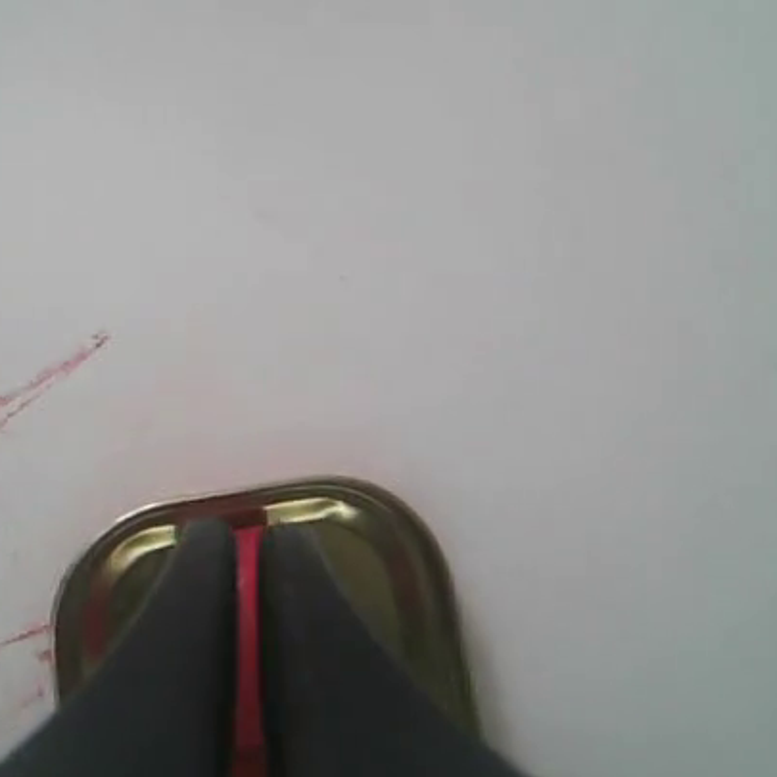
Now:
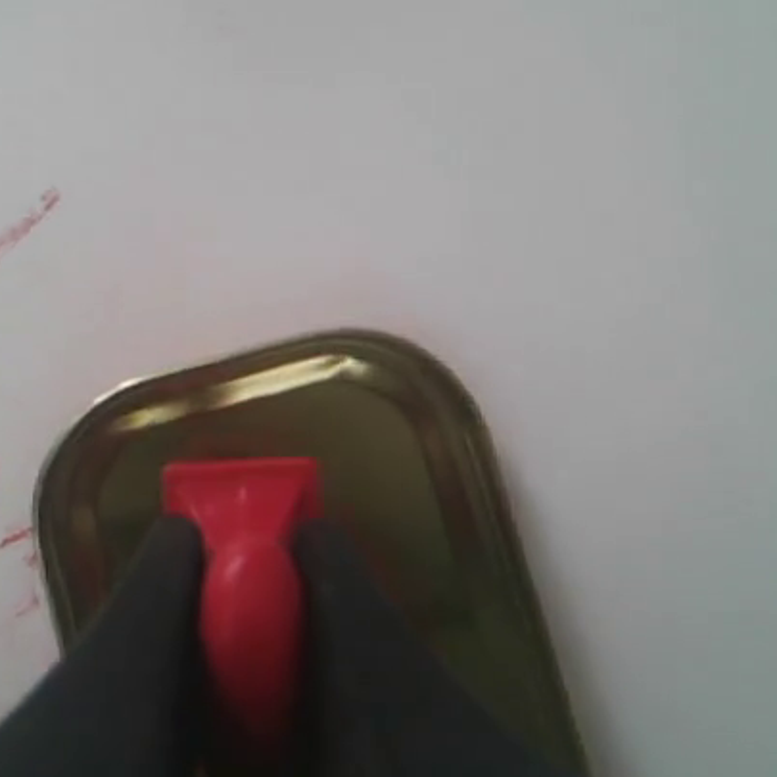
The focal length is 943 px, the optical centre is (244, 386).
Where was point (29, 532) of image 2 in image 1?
[45, 629]
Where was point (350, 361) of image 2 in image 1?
[339, 506]
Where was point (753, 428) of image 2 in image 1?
[676, 604]
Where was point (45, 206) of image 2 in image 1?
[95, 344]
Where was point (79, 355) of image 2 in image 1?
[108, 476]
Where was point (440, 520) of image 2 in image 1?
[405, 656]
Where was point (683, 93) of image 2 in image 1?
[631, 316]
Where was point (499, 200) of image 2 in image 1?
[475, 385]
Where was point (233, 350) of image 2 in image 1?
[240, 486]
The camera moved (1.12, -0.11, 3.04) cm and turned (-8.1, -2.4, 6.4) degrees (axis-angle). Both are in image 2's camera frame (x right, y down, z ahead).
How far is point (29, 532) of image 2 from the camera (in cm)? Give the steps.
In image 1: (45, 629)
Lens distortion: small
Corrected for the turn = (45, 629) rotated by (8.1, 2.4, -6.4) degrees = (111, 508)
Shift in x = 111 - 29 = 82 px
Pixels from centre = 111 - 244 = -133 px
Depth = (focal length · move right - pixels from centre · move ahead) / shift = (943 · 1.12 - (-133) · 3.04) / 82 = (1056.16 - (-404.32)) / 82 = 1460.48 / 82 = 17.8 cm
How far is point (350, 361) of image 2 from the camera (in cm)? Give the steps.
In image 1: (339, 506)
Lens distortion: small
Corrected for the turn = (339, 506) rotated by (8.1, 2.4, -6.4) degrees = (384, 359)
Shift in x = 384 - 350 = 34 px
Pixels from centre = 384 - 244 = 140 px
Depth = (focal length · move right - pixels from centre · move ahead) / shift = (943 · 1.12 - 140 · 3.04) / 34 = (1056.16 - 425.6) / 34 = 630.56 / 34 = 18.5 cm
